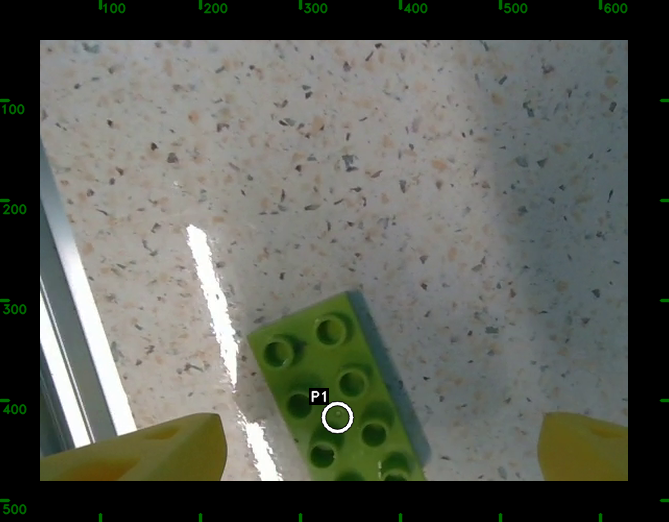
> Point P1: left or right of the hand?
Left.
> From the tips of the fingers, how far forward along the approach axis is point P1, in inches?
0.8 inches.
